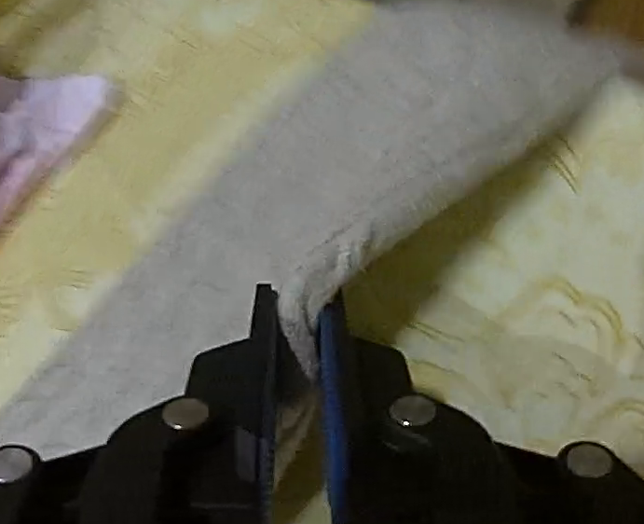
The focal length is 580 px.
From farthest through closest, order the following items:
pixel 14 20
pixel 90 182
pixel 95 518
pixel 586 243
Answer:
pixel 14 20
pixel 90 182
pixel 586 243
pixel 95 518

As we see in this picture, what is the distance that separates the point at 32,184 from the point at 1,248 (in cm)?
3.2

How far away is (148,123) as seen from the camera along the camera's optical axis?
0.227 meters

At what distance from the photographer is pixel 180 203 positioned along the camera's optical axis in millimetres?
197

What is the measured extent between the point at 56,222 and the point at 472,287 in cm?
16.8

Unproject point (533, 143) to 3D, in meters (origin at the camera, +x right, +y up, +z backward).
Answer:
(0.061, 0.032, -0.154)

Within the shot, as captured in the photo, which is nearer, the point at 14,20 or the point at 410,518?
the point at 410,518

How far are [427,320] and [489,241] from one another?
2.7 centimetres

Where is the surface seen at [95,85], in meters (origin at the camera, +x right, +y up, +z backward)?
(-0.107, 0.080, -0.245)

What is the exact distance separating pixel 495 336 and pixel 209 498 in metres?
0.091

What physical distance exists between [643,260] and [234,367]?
10.4 cm

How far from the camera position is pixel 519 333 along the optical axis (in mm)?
139

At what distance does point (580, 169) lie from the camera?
0.485ft

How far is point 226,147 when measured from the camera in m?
0.199

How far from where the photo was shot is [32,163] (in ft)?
0.764

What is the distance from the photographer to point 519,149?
0.154 m

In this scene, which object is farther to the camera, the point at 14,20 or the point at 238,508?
the point at 14,20

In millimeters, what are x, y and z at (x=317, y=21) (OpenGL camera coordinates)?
(-1, 94, -212)

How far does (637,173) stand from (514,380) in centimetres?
6.6

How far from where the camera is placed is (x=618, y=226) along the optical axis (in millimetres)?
135

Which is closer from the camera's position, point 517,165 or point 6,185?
point 517,165

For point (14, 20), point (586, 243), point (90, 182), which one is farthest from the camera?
point (14, 20)

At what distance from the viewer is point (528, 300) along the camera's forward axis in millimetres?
140
